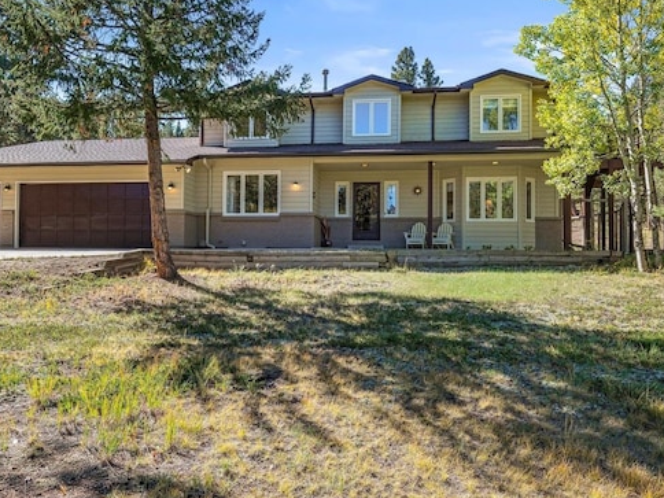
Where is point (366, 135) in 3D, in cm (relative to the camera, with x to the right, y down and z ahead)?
(105, -347, 1603)

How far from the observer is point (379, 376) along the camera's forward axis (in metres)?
4.57

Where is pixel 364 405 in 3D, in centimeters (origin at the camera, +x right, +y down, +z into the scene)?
(24, 118, 398)

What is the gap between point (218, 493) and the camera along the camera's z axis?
2.82m

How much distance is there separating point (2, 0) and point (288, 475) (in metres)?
7.68

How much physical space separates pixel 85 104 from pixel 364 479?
291 inches

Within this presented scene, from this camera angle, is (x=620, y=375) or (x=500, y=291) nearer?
(x=620, y=375)

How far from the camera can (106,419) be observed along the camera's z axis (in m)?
3.55

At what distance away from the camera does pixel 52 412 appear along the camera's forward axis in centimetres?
370

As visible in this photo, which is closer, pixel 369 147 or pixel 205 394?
pixel 205 394

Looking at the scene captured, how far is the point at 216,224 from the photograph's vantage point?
1575 cm

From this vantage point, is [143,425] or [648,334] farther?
[648,334]

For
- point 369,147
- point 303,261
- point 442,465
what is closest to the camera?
point 442,465

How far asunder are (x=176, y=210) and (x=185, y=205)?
13.0 inches

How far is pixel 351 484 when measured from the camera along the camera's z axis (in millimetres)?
2965

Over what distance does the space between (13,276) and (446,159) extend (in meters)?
10.7

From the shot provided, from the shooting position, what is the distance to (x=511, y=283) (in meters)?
9.73

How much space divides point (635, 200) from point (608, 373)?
866cm

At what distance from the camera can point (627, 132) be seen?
1194 centimetres

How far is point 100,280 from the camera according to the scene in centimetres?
898

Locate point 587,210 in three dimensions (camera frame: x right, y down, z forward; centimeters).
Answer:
(866, -131, 1810)

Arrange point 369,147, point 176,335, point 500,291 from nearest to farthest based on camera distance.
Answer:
point 176,335 → point 500,291 → point 369,147

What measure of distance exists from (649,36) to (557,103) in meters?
2.20
